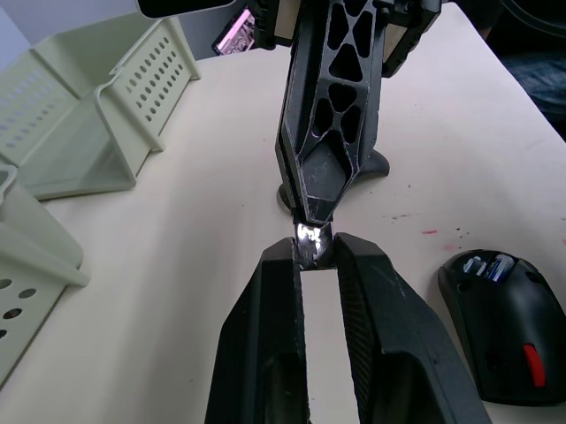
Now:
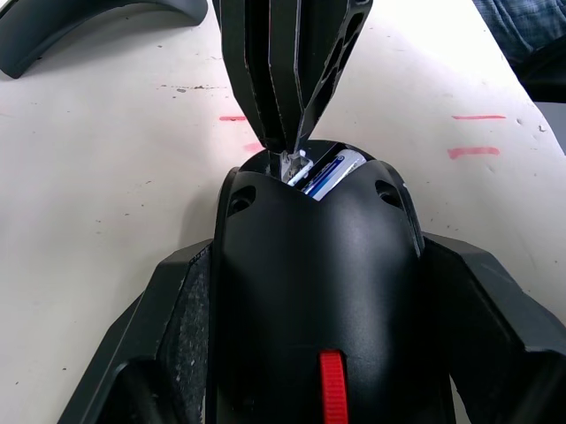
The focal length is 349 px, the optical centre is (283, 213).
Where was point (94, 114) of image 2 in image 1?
hidden
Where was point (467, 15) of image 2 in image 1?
[558, 142]
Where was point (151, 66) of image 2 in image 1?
[371, 205]
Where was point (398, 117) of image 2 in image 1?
[525, 222]
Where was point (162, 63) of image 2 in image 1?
[376, 202]
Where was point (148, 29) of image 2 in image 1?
[359, 181]
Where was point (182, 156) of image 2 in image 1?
[411, 256]
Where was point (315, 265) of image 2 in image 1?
[509, 304]
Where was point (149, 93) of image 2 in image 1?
[377, 221]
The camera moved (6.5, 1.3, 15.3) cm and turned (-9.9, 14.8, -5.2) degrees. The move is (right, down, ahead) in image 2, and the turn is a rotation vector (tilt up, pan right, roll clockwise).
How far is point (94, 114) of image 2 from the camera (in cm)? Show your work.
Match in image 1: hidden, so can't triangulate
Depth by eye: about 14.9 cm
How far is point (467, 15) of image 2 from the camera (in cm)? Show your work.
Match in image 1: (558, 142)
Lens distortion: too large to triangulate
Depth by eye: about 20.1 cm
